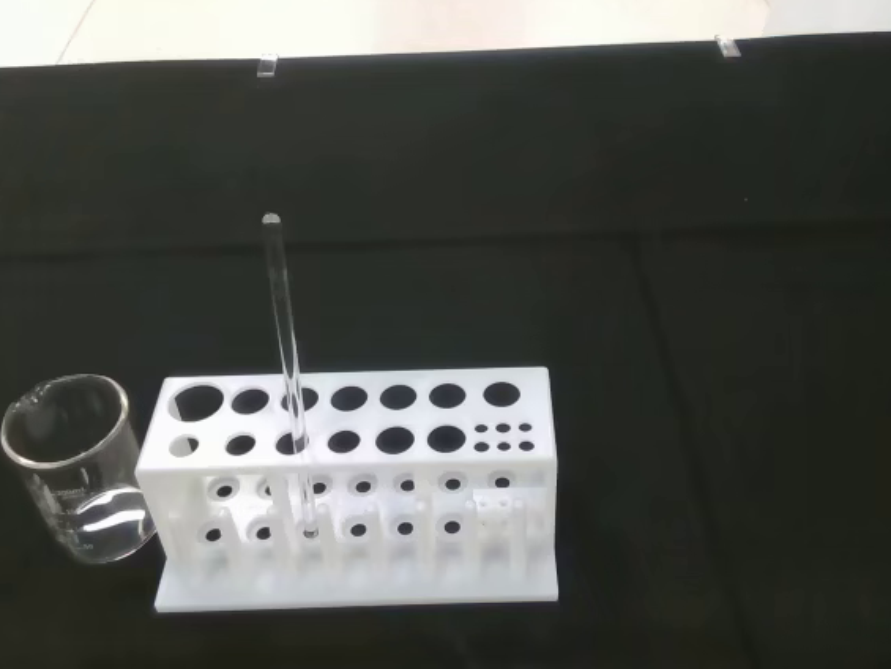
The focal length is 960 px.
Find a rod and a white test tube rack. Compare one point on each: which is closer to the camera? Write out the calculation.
Rod: at (270, 223), depth ~ 42.1 cm
White test tube rack: at (434, 486), depth ~ 52.9 cm
Compare the depths: 42.1 < 52.9
Answer: rod
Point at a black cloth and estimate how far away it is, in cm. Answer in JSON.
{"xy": [729, 246], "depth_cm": 79.9}
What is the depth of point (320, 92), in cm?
100.5
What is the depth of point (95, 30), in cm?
252.1
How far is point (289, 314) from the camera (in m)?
0.459
